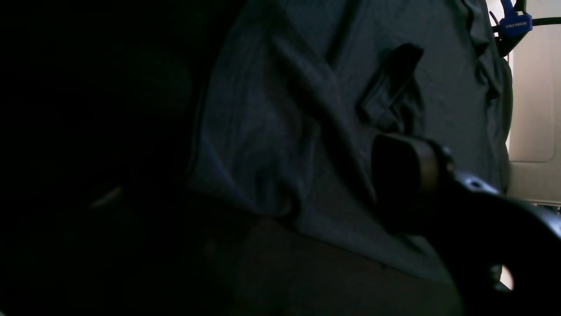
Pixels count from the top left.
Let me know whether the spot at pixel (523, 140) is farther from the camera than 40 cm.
yep
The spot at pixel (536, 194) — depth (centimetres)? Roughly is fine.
approx. 61 cm
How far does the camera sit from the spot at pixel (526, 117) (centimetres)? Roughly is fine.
approx. 65 cm
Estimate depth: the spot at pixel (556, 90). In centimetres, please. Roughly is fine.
approx. 62 cm
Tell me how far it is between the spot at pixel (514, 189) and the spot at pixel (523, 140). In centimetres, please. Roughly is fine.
approx. 14 cm
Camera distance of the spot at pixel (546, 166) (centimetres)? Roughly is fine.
approx. 62 cm
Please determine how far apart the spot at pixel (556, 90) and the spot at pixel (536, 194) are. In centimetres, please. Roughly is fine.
approx. 28 cm
